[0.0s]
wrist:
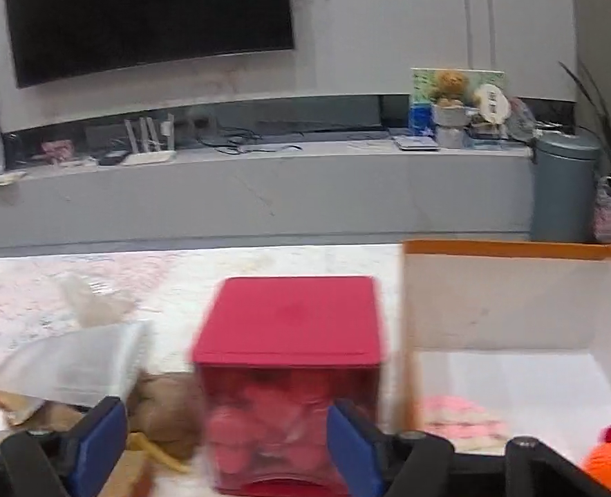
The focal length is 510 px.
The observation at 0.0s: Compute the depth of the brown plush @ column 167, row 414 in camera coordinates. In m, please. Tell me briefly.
The depth is 0.342 m.

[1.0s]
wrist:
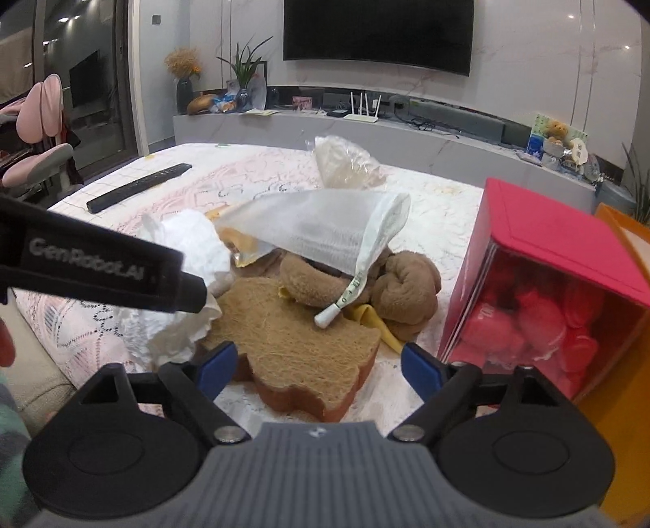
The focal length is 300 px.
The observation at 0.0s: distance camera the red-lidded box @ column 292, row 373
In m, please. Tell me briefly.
Approximately 0.300 m.

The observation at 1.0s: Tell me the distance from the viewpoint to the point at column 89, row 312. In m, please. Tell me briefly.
That's 0.224 m.

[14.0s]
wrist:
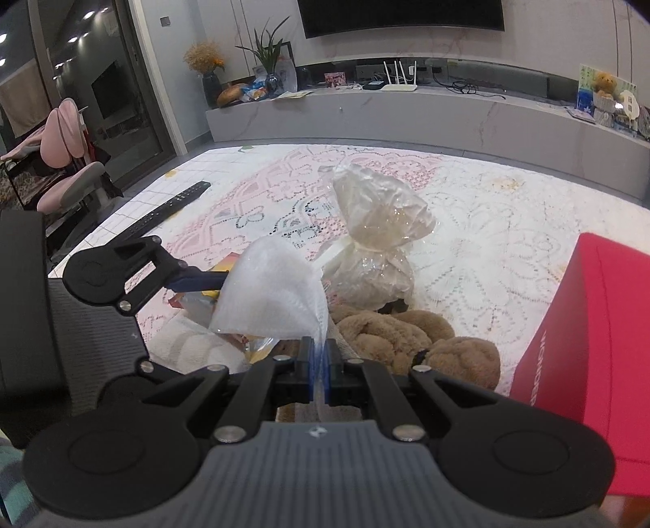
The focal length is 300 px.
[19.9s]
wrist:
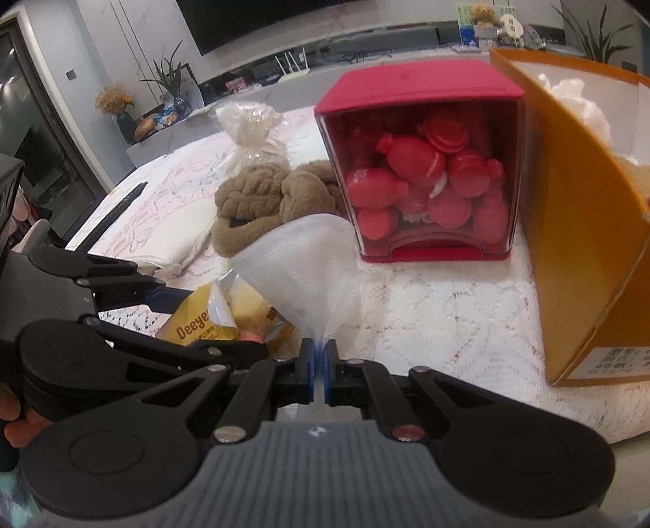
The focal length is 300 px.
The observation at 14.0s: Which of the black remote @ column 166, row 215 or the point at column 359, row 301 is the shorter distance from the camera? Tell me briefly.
That would be the point at column 359, row 301.

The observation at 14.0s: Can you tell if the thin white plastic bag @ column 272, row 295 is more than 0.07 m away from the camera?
yes

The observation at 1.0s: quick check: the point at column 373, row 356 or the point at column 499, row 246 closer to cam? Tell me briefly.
Pretty sure it's the point at column 499, row 246.

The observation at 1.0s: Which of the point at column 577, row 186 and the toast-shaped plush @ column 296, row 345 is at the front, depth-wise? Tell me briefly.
That's the toast-shaped plush @ column 296, row 345.

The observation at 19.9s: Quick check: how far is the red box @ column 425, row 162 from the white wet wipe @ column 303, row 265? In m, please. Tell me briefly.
0.088 m or so.

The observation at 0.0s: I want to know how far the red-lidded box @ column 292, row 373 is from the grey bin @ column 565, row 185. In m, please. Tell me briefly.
I get 1.538 m.

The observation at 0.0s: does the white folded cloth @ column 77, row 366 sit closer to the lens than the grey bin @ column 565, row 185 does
yes

